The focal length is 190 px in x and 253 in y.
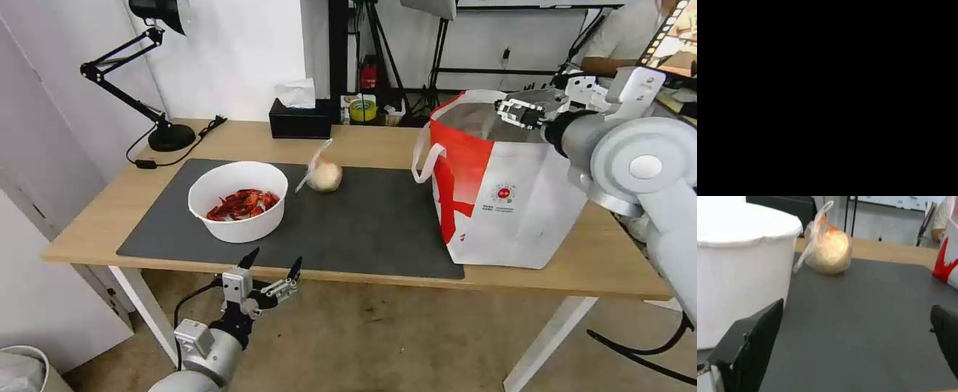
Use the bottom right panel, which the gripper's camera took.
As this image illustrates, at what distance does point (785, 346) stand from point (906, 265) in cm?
46.1

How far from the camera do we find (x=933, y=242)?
1.988 meters

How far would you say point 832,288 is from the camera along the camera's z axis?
366 mm

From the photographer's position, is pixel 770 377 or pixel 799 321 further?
pixel 799 321

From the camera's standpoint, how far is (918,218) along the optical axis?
3.240m

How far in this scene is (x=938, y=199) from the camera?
3039mm

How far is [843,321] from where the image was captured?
11.12 inches

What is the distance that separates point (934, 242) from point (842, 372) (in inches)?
83.18

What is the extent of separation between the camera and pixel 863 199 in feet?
9.248

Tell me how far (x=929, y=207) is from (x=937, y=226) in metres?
0.343

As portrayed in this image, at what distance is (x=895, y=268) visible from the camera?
0.529 metres

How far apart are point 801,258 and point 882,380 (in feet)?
0.874

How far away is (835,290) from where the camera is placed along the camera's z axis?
0.361 m

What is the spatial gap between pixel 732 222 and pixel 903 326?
31.2cm

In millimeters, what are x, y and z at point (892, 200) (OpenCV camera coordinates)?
(993, -1050, 2893)

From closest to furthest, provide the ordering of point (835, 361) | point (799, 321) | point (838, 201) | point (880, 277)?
point (835, 361), point (799, 321), point (880, 277), point (838, 201)

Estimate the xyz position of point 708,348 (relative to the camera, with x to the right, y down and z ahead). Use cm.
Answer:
(-12.5, 4.4, 20.9)

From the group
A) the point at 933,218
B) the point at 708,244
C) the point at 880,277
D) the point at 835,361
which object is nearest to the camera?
the point at 708,244

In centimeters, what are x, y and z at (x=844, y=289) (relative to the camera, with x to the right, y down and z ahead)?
(3.4, -0.6, 37.3)

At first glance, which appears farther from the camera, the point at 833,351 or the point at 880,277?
the point at 880,277

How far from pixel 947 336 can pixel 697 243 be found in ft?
0.615

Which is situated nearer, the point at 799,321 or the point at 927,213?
the point at 799,321

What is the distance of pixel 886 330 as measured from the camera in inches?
10.81
